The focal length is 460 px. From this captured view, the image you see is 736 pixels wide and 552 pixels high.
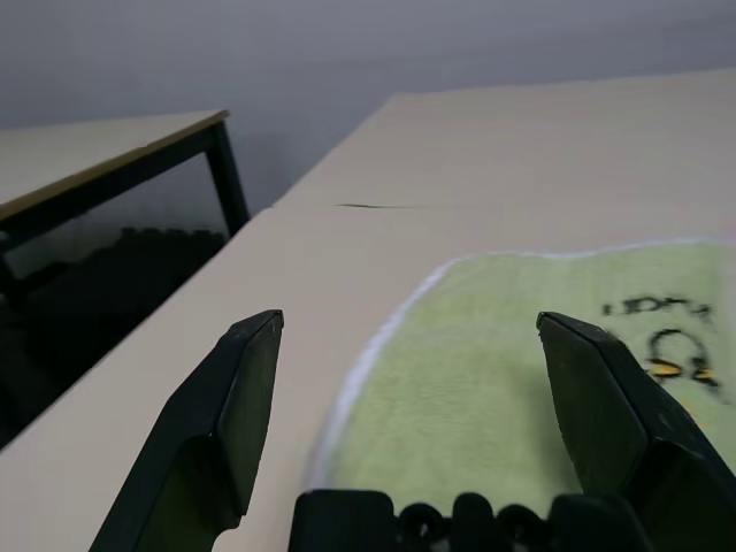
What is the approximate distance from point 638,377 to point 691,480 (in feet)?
0.068

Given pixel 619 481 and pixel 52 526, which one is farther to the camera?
pixel 52 526

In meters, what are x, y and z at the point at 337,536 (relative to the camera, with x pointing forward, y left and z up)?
(0.060, 0.004, -0.034)

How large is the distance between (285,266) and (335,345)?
10.3cm

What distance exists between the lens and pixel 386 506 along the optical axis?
0.208ft

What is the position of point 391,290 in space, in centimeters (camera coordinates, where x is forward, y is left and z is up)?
(28.0, -1.5, -0.4)

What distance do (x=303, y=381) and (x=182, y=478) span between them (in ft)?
0.499

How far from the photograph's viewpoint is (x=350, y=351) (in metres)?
0.235

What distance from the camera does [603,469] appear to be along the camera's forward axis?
0.086m

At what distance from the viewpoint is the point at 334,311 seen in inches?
10.59

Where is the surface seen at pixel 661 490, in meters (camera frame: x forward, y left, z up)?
(0.075, -0.049, -0.035)

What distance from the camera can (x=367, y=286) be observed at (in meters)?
0.287

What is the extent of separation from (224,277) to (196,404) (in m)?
0.253

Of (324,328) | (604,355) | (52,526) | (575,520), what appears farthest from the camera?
(324,328)

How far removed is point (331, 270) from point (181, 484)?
0.243 meters

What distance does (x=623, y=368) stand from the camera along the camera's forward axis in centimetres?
8.8

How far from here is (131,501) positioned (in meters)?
0.063

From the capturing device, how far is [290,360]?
0.236 m

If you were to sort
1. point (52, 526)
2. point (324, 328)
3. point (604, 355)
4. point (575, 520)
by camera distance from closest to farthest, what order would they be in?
1. point (575, 520)
2. point (604, 355)
3. point (52, 526)
4. point (324, 328)

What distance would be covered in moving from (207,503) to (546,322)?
88 mm

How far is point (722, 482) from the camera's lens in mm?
65

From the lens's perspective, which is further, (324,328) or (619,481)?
(324,328)

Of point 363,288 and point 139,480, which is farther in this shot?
point 363,288
